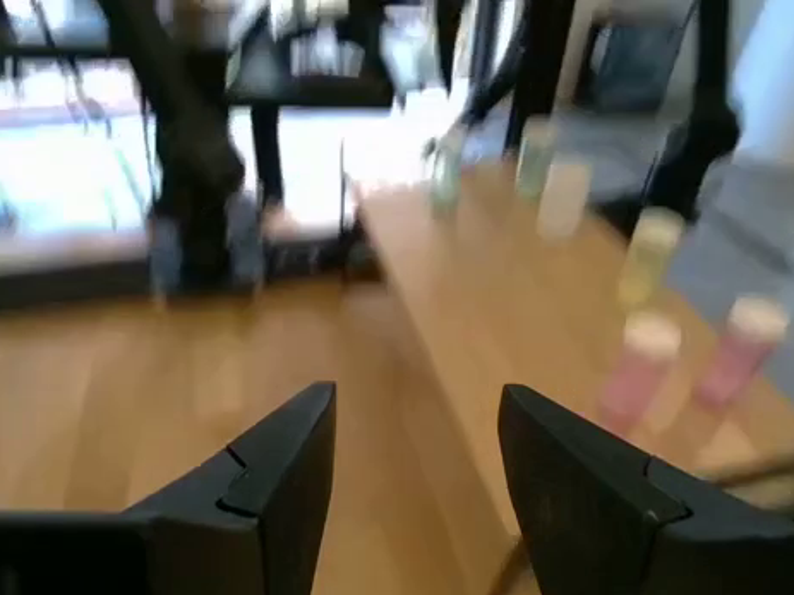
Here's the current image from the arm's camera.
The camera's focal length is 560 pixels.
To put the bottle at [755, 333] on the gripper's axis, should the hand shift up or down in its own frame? down
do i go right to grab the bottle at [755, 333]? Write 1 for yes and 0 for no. 1
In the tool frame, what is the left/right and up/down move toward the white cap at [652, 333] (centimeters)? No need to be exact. right by 13 / down by 5
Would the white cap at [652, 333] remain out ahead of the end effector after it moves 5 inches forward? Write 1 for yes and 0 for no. 1
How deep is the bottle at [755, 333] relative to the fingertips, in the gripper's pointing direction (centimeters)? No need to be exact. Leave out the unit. 17
